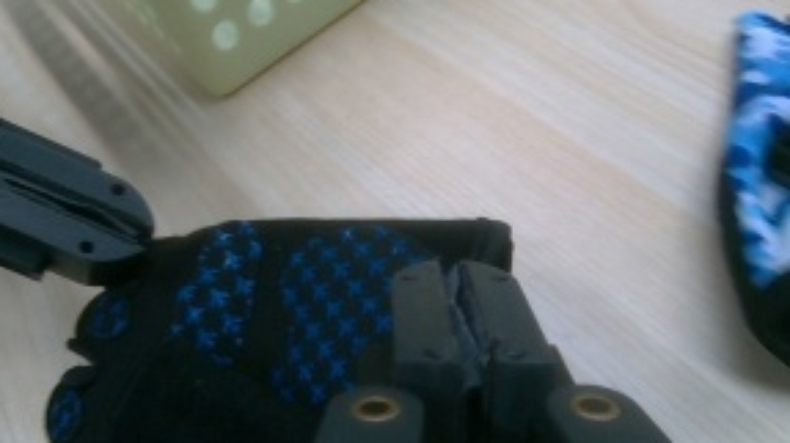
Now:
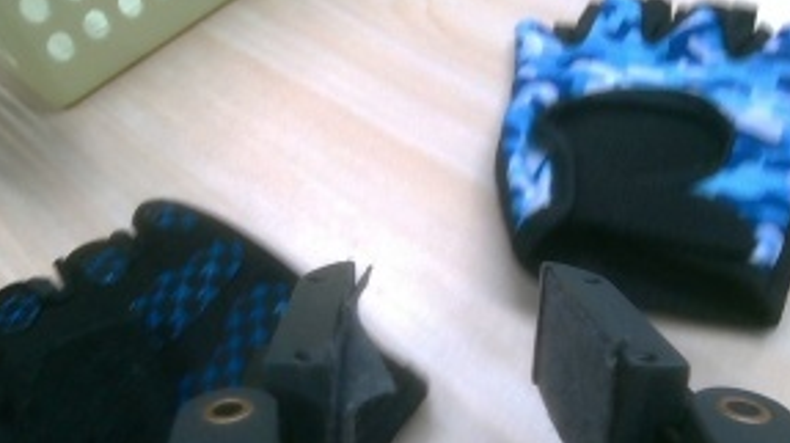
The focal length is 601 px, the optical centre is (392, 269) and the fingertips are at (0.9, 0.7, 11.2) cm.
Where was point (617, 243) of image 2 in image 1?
out of view
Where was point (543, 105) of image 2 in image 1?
[783, 124]
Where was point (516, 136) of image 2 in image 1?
[746, 162]
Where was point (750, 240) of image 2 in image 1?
out of view
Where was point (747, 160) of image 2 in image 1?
out of view
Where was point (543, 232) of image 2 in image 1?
out of view
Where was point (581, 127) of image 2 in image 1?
out of view
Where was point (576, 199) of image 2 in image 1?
out of view
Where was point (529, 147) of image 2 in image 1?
[766, 178]
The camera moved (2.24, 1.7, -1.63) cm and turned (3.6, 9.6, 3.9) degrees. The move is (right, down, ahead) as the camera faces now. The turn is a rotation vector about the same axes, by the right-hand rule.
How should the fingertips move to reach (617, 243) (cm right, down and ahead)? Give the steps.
In image 1: out of view, so can't triangulate
Depth by eye ≈ 14.5 cm
Right of the camera = (x − centre x) × depth / focal length = (617 − 392) × 14.5 / 601 = 5.4 cm
Down from the camera = (y − centre y) × depth / focal length = (243 − 269) × 14.5 / 601 = -0.6 cm
From the fingertips = (right, down, depth) − fingertips = (5.4, -0.6, 14.5) − (0.9, 0.7, 11.2) = (4.5, -1.3, 3.3) cm
Would closing now pinch that exact spot? no
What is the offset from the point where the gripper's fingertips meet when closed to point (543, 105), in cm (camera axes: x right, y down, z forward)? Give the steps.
In image 1: (783, 124)
Lens distortion: small
Without the rotation = (783, 124) rotated by (-3.6, -9.6, -3.9) degrees = (641, 154)
Parallax in x = 641 − 543 = 98 px
Pixels from centre = 641 − 392 = 249 px
Depth = (focal length × move right − pixels from centre × move ahead) / parallax = (601 × 2.24 − 249 × (-1.63)) / 98 = (1346.24 − (-405.87)) / 98 = 1752.11 / 98 = 17.9 cm
Right of the camera = (x − centre x) × depth / focal length = (543 − 392) × 17.9 / 601 = 4.5 cm
Down from the camera = (y − centre y) × depth / focal length = (105 − 269) × 17.9 / 601 = -4.9 cm
From the fingertips = (right, down, depth) − fingertips = (4.5, -4.9, 17.9) − (0.9, 0.7, 11.2) = (3.6, -5.6, 6.7) cm
Would closing now pinch that exact spot? no
